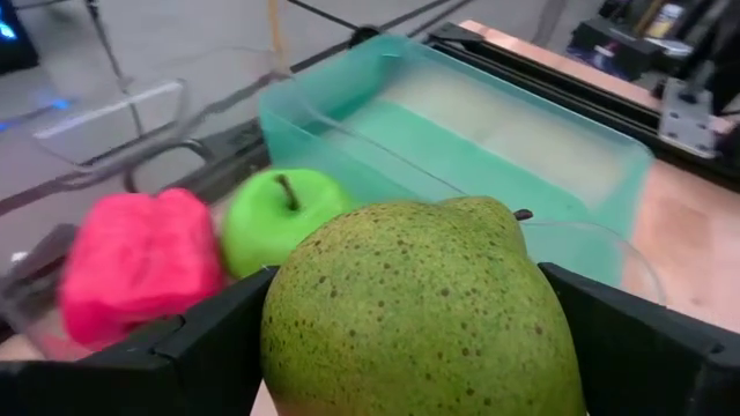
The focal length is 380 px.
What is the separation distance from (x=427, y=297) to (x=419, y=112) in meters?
0.324

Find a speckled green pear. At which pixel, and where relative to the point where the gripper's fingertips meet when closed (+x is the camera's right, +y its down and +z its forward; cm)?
(423, 311), offset (-0.1, -0.1, -4.1)

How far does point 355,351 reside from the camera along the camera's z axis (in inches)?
2.66

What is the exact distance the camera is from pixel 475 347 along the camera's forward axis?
66mm

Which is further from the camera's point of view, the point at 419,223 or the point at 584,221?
the point at 584,221

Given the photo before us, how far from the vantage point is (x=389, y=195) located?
22.9 cm

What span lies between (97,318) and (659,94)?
0.611 m

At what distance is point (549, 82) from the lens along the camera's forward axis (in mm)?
452

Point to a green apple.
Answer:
(278, 220)

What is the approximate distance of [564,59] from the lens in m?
0.523

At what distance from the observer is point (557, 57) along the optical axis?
1.721 ft

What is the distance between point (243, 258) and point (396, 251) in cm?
11.5

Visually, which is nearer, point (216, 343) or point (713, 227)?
point (216, 343)

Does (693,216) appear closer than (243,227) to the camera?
No

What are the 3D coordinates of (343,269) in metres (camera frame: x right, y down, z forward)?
(-0.006, 0.012, 0.075)

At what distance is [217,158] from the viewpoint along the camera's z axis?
0.282 meters

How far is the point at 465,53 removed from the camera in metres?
0.466

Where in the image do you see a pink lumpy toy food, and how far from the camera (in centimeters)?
(139, 257), 16.0 centimeters

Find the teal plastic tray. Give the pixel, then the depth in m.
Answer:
(463, 127), 0.357 m

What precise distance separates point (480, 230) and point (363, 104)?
0.975 ft

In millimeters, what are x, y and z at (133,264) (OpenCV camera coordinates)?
(-102, 22, 158)
